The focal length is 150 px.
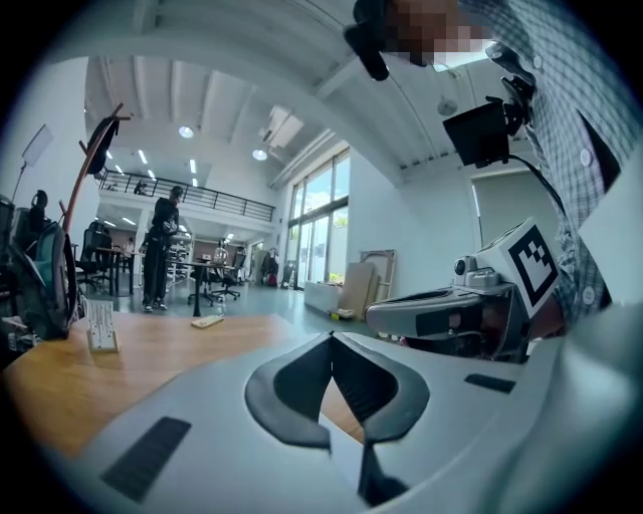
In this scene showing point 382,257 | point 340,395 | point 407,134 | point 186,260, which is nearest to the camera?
point 340,395

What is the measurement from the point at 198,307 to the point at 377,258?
2686mm

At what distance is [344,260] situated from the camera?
11.433 feet

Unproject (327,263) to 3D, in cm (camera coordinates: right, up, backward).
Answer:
(-2.3, -14.9, -383.6)

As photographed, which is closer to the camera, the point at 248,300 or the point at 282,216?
the point at 248,300

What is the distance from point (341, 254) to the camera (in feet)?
11.75

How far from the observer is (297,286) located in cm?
457.1

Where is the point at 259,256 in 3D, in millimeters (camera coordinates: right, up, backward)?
(-2470, 42, -5238)

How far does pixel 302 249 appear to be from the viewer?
183.72 inches

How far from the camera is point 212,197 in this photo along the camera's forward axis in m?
4.34

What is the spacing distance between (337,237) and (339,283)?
1181mm

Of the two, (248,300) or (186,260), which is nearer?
(186,260)

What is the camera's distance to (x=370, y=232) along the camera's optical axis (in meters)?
2.79

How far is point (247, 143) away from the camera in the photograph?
4.12 m

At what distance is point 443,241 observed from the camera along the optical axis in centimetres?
187.9

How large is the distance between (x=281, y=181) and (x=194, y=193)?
320.2cm

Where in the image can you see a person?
(160, 248)

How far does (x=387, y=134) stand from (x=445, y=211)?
4.563ft
